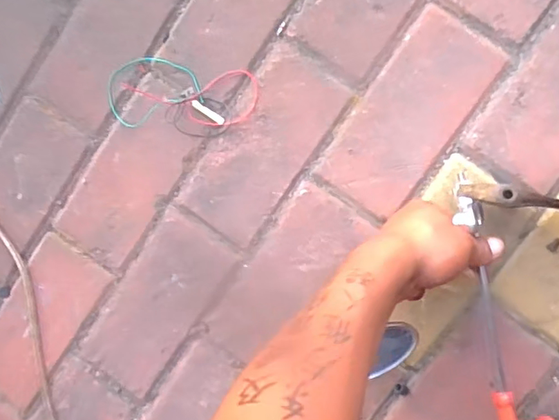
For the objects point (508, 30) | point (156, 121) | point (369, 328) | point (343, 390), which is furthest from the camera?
point (156, 121)

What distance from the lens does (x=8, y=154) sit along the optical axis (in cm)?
56.4

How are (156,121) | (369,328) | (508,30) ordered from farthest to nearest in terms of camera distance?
1. (156,121)
2. (508,30)
3. (369,328)

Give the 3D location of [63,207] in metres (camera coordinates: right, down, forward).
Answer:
(-0.231, -0.002, 0.552)

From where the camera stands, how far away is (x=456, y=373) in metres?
0.495

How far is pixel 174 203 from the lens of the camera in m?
0.533

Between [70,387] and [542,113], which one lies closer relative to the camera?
[542,113]

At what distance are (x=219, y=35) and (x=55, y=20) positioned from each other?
0.179 meters

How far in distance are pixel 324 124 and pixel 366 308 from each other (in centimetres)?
23.1

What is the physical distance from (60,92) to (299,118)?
0.256 meters

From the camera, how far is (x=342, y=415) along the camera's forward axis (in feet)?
0.894

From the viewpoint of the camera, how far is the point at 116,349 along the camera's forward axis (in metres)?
0.550

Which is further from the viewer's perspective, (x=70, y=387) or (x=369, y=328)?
(x=70, y=387)

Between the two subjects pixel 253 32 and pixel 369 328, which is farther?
pixel 253 32

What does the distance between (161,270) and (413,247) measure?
0.277 m

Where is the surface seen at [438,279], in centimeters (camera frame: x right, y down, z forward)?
(11.7, 5.1, 37.9)

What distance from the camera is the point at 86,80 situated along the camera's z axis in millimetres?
534

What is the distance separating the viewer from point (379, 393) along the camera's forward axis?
513 mm

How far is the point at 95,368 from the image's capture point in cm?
55.9

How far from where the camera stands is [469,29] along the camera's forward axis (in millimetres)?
477

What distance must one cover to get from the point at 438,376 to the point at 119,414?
33.5 cm

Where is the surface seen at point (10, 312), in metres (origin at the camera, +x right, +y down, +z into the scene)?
(-0.300, 0.115, 0.575)

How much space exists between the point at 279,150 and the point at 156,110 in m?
0.132
